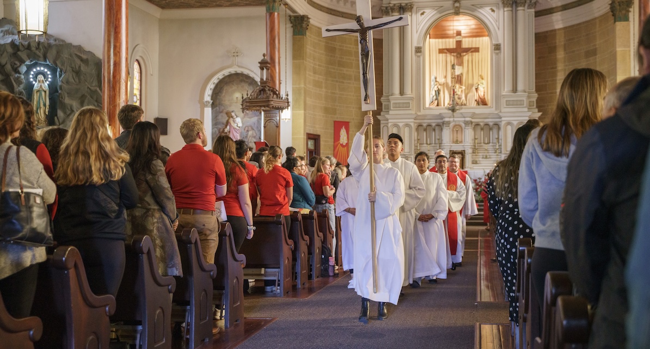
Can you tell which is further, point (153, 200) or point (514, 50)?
point (514, 50)

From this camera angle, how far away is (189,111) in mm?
18719

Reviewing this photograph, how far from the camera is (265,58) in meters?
15.7

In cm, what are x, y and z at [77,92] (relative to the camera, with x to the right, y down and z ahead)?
(-569, -189, 1432)

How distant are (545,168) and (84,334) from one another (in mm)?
2460

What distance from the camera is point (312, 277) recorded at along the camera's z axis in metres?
8.38

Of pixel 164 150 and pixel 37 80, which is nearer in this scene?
pixel 164 150

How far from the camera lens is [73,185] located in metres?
3.53

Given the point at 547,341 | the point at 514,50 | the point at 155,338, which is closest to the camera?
the point at 547,341

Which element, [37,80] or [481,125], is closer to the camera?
[37,80]

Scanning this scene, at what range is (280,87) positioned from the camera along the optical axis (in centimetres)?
1758

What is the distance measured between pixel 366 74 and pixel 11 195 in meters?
3.77

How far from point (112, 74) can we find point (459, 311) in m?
6.01

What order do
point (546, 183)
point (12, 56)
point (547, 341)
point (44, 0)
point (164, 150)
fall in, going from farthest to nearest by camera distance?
point (12, 56) > point (44, 0) > point (164, 150) > point (546, 183) > point (547, 341)

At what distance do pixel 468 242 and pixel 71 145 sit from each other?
35.7 ft

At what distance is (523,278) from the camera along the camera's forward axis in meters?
3.59

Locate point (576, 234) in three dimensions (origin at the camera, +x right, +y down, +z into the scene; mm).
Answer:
(666, 158, 1647)

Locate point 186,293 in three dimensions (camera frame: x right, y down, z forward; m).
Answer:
(-1.04, 0.89, 4.69)

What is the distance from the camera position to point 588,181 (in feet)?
5.19

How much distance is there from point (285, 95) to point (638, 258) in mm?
16002

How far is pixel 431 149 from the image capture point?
1969 cm

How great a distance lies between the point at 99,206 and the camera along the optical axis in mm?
3537

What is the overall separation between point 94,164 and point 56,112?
11509 millimetres
